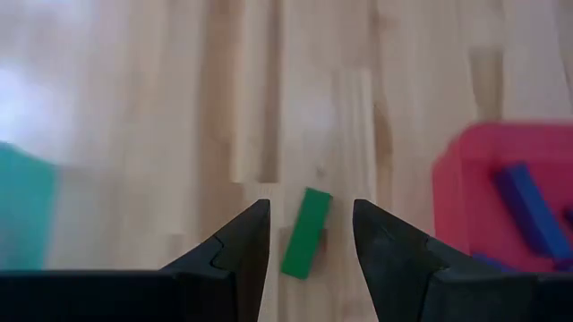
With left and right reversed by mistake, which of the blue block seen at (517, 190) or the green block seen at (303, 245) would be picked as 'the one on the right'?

The green block.

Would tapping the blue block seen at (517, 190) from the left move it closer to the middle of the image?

No.

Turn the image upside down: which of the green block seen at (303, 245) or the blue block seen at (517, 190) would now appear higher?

The green block.

